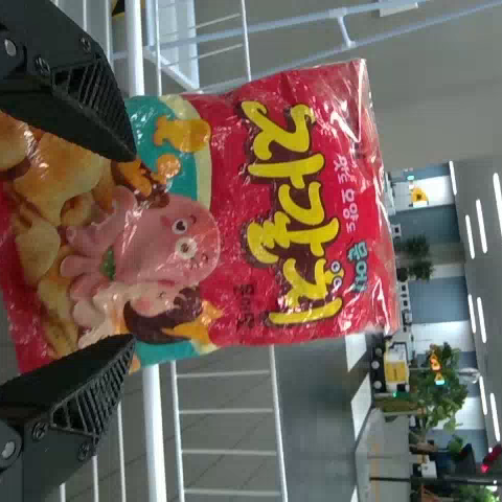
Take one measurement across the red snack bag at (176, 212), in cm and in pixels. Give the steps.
Real span ≈ 14.0 cm
Edge pixels: (163, 98), (192, 354)
Apparent span = sqrt((192 - 163)^2 + (354 - 98)^2) = 258 px
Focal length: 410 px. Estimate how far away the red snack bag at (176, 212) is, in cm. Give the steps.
Distance from the camera = focal length * real span / apparent span = 410 * 14.0 / 258 = 22.2 cm
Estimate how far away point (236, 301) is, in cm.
21.9
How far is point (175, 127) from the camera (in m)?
0.205
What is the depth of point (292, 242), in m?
0.220
